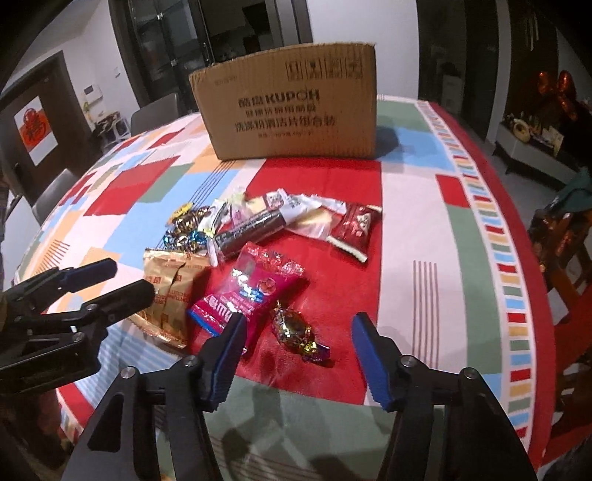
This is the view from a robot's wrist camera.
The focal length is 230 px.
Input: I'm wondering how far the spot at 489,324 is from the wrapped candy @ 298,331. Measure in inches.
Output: approx 5.8 inches
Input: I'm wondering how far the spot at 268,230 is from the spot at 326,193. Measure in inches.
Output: approx 3.2 inches
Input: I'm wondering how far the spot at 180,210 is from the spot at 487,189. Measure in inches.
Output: approx 14.9 inches
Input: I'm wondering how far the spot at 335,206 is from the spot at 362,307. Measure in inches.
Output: approx 4.1 inches
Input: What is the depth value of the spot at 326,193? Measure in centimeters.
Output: About 23.6 centimeters from the camera.
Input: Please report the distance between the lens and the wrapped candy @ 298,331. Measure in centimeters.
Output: It's 13.2 centimeters away.
